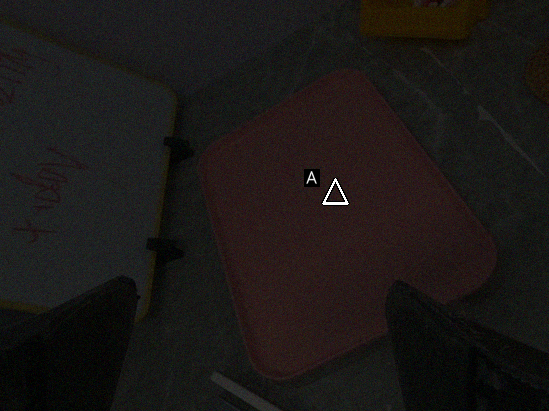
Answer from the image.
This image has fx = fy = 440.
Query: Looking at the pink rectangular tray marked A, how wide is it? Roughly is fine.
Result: ~22 centimetres
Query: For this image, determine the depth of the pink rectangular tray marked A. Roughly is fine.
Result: ~44 centimetres
